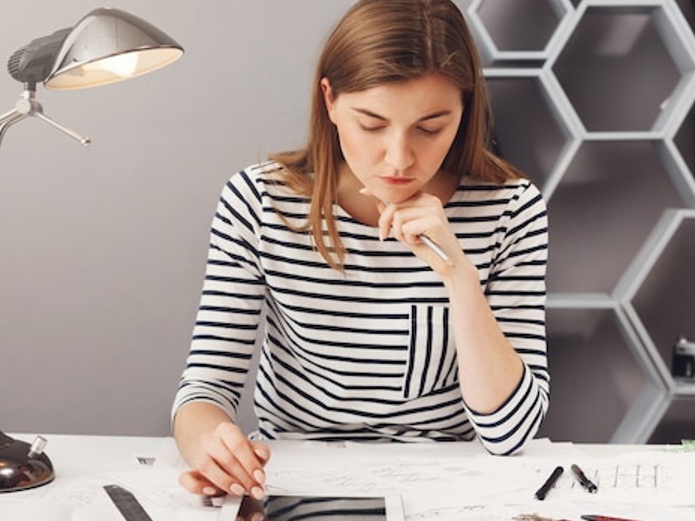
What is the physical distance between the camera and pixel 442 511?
1.09 m

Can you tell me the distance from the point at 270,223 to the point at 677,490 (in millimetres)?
670

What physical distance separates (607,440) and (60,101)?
160 cm

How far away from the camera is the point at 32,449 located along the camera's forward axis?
1.18 meters

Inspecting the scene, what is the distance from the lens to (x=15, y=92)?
2.48 metres

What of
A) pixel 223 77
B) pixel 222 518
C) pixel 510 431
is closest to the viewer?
pixel 222 518

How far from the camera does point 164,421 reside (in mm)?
2556

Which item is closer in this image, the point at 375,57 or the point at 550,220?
the point at 375,57

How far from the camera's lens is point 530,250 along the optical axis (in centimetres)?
153

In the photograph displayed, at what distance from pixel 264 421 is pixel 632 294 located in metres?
1.11

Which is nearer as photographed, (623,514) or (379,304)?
(623,514)

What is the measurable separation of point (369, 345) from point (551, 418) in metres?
1.28

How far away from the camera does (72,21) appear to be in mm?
2450

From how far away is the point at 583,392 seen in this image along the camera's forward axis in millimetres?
2607

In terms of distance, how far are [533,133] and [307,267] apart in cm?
120

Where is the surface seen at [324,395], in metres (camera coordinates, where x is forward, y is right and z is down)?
(1.51, -0.03, 0.20)

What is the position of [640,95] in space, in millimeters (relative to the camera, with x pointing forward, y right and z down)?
(2534, 728, -412)

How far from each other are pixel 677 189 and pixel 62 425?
162 centimetres

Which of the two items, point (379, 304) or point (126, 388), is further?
point (126, 388)

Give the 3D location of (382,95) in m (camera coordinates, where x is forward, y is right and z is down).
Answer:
(1.32, 0.05, -0.21)

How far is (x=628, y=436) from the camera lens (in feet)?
8.04

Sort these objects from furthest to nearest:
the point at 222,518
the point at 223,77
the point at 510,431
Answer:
1. the point at 223,77
2. the point at 510,431
3. the point at 222,518

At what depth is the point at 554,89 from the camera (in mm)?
2308
